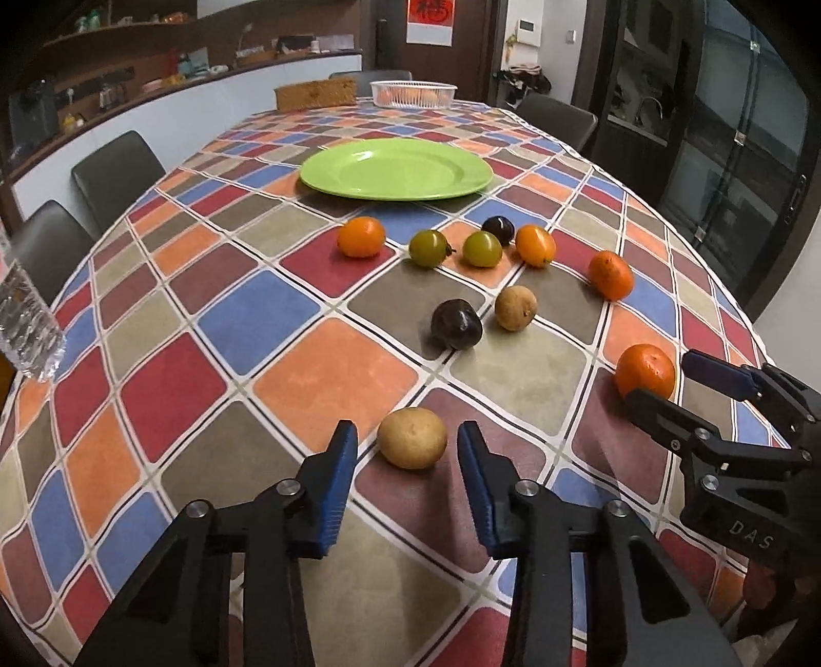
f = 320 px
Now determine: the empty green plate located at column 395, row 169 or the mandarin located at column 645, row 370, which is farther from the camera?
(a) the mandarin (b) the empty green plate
(b)
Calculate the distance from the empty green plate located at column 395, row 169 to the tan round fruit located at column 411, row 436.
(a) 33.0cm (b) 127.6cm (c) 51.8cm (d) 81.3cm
(a)
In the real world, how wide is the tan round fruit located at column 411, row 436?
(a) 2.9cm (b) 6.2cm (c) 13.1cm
(a)
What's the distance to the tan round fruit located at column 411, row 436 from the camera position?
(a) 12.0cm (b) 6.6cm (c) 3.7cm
(a)
